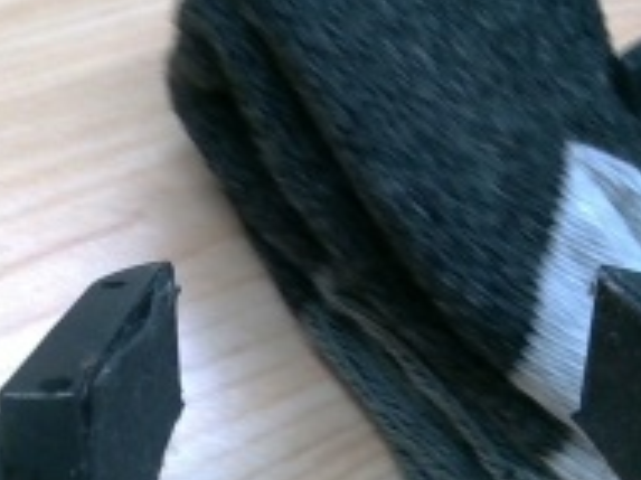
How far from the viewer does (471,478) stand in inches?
9.00

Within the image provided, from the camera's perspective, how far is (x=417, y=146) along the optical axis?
0.655 feet

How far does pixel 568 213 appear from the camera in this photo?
0.203 m

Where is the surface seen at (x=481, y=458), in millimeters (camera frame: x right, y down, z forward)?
(51, 69, 227)

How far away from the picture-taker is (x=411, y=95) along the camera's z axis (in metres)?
0.205

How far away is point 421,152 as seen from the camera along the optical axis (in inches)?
7.85

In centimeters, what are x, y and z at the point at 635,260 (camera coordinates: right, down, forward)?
(8.7, 0.6, 20.2)

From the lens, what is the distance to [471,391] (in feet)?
0.734

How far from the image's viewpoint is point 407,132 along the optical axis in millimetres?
200

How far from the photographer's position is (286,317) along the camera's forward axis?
0.866 ft

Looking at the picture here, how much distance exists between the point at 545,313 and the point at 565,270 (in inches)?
0.52

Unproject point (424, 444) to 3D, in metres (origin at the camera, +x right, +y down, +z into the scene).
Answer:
(0.033, 0.066, 0.231)

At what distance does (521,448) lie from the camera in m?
0.225

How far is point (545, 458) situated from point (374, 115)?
0.387ft
